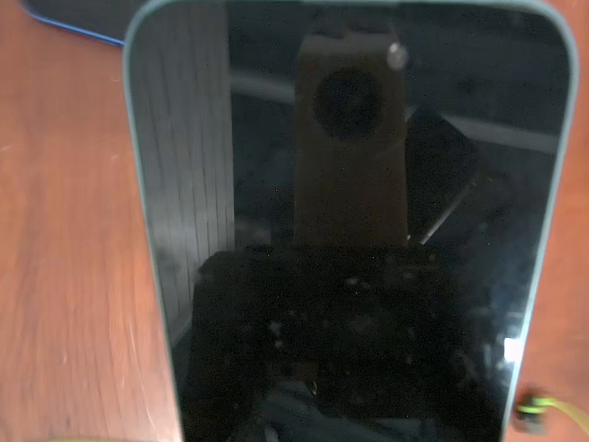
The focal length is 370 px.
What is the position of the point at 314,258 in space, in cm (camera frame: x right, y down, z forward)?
(0.4, 0.7, 7.2)

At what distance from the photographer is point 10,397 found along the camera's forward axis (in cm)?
19.6

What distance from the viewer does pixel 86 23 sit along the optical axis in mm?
193

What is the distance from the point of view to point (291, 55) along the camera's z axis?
66mm

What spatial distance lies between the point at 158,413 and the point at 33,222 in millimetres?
109

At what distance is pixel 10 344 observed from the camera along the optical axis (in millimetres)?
196

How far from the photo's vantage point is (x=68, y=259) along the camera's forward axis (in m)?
0.197

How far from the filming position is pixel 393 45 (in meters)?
0.062

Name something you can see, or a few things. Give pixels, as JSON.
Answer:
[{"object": "phone", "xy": [349, 192]}]

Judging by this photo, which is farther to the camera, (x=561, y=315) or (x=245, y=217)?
(x=561, y=315)

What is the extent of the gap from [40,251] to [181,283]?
153mm

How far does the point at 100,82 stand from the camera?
0.197m

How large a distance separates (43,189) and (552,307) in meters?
0.309

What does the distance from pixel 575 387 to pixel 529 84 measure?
0.286m

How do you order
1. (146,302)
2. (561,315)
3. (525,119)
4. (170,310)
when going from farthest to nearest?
1. (561,315)
2. (146,302)
3. (170,310)
4. (525,119)

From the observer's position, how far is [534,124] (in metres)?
0.059

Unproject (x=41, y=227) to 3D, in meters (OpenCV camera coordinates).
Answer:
(-0.118, 0.004, 0.195)
